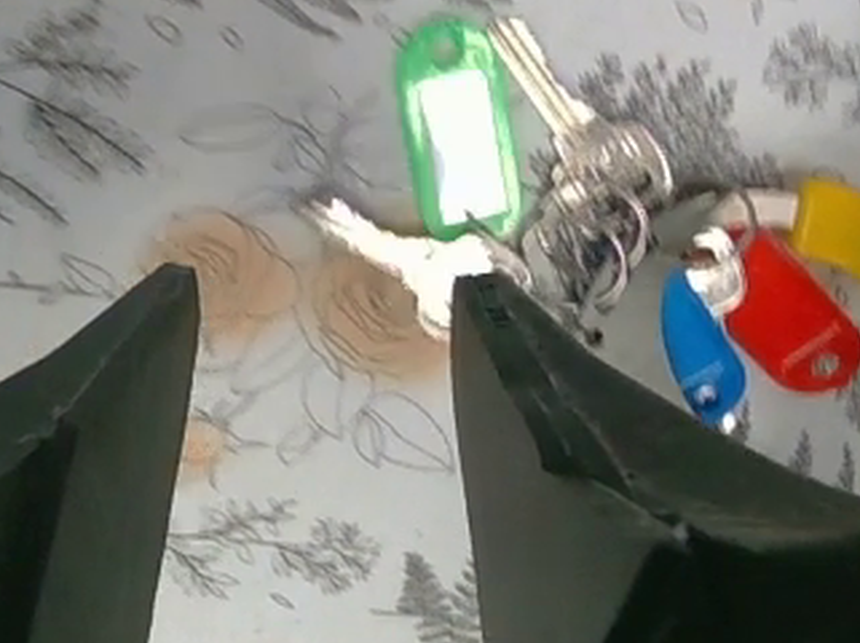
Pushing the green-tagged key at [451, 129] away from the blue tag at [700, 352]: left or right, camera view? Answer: Left.
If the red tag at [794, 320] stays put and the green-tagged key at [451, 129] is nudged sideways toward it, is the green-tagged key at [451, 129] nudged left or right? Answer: Right.
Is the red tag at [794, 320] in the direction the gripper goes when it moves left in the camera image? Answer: No.
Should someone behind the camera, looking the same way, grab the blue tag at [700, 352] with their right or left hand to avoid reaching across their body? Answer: Right.
